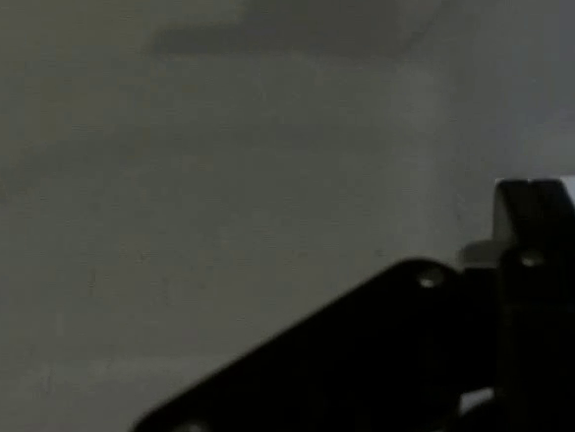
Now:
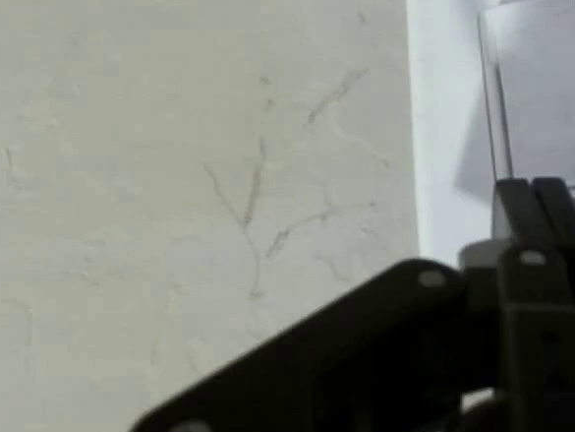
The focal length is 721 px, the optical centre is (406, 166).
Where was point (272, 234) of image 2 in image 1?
hidden
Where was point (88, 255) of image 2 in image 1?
hidden
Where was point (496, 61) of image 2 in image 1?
hidden
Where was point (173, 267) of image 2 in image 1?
hidden
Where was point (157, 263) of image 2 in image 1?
hidden
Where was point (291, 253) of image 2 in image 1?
hidden
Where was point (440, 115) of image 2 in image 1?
hidden
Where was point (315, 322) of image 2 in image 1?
on the gripper
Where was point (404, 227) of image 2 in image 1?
hidden
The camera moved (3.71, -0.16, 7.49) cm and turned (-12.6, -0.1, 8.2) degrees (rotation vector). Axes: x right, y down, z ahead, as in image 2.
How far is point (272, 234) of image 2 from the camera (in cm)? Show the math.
In image 1: hidden, so can't triangulate
Depth by eye ≈ 22.1 cm
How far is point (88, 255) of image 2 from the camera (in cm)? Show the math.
In image 1: hidden, so can't triangulate
Depth by eye ≈ 23.3 cm
